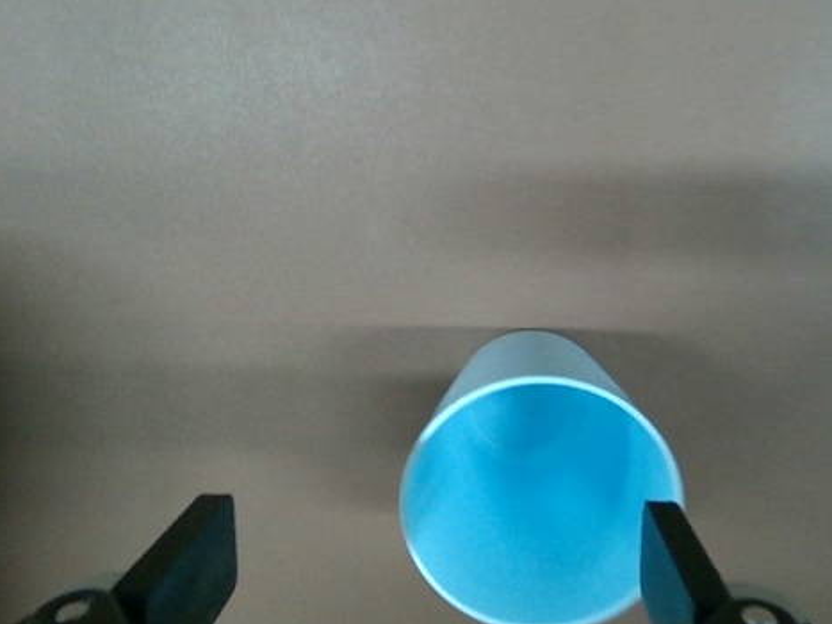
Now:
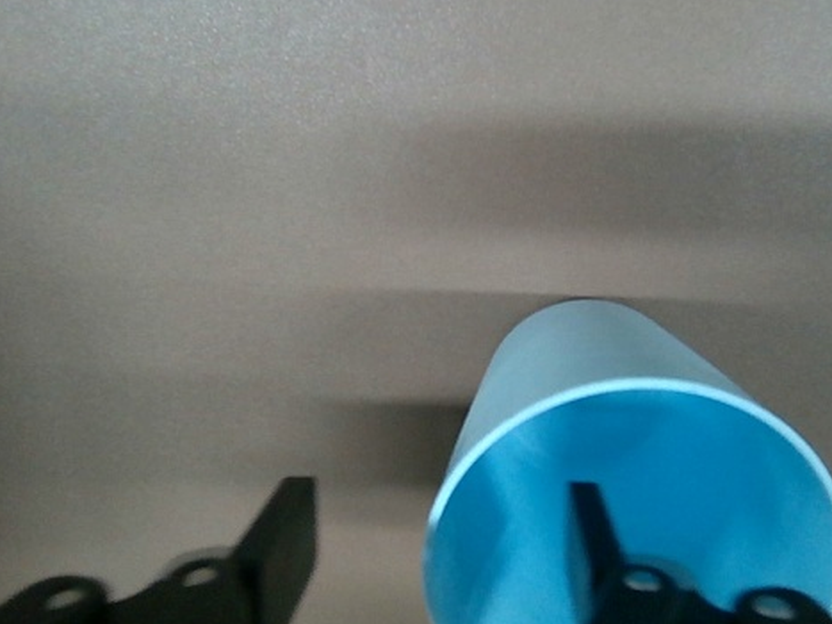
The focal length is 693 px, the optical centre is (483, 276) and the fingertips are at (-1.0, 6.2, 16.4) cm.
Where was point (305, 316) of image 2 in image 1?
[319, 346]
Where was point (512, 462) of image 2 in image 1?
[473, 449]
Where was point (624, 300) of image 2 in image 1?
[560, 330]
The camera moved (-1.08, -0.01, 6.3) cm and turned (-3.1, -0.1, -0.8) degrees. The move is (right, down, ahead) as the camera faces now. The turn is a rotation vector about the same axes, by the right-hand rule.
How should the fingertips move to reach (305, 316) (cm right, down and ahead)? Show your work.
In image 1: (319, 346)
Lens distortion: small, but the point shifts too little to triangulate reliably
Depth: about 20.1 cm
Right of the camera = (x - centre x) * depth / focal length = (305 - 483) * 20.1 / 693 = -5.2 cm
Down from the camera = (y - centre y) * depth / focal length = (316 - 276) * 20.1 / 693 = 1.2 cm
Offset = (right, down, depth) - fingertips = (-5.2, 1.2, 20.1) - (-1.0, 6.2, 16.4) = (-4.2, -5.0, 3.7) cm
Would the fingertips close on that exact spot? no
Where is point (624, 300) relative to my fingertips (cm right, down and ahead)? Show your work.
In image 1: (560, 330)
Lens distortion: small
With the camera's turn undone = (560, 330) rotated by (3.1, 0.1, 0.8) degrees = (561, 293)
Disparity in x = 561 - 624 = -63 px
Pixels from centre = 561 - 483 = 78 px
Depth = (focal length * move right - pixels from centre * move ahead) / disparity = (693 * (-1.08) - 78 * 6.3) / (-63) = (-748.44 - 491.4) / (-63) = -1239.84 / (-63) = 19.7 cm
Right of the camera = (x - centre x) * depth / focal length = (624 - 483) * 19.7 / 693 = 4.0 cm
Down from the camera = (y - centre y) * depth / focal length = (300 - 276) * 19.7 / 693 = 0.7 cm
Offset = (right, down, depth) - fingertips = (4.0, 0.7, 19.7) - (-1.0, 6.2, 16.4) = (5.0, -5.5, 3.3) cm
Would the fingertips close on that exact spot? no
